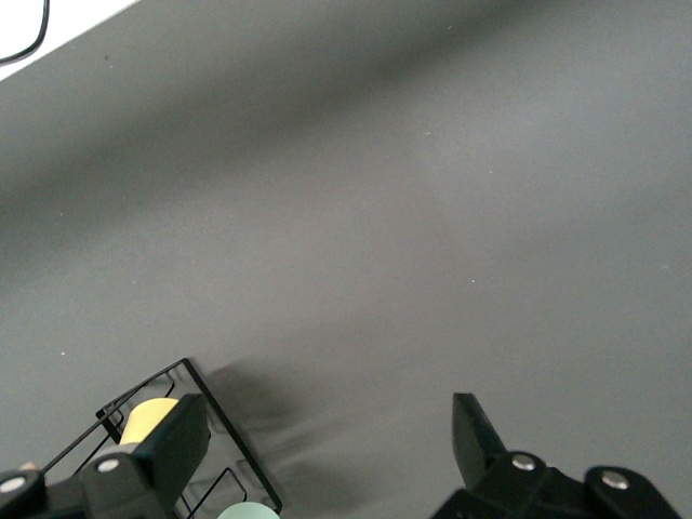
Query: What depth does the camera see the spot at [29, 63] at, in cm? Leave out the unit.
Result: 45.2
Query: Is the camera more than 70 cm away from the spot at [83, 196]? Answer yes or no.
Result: No.
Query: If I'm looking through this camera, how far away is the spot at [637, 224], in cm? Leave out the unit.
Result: 45.8
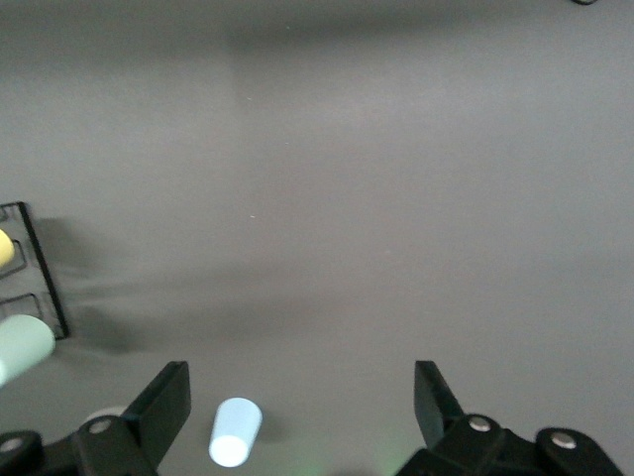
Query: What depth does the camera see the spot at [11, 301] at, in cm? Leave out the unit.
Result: 61.3
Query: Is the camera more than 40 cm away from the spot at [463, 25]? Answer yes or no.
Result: Yes.
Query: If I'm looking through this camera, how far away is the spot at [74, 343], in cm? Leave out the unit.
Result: 63.3
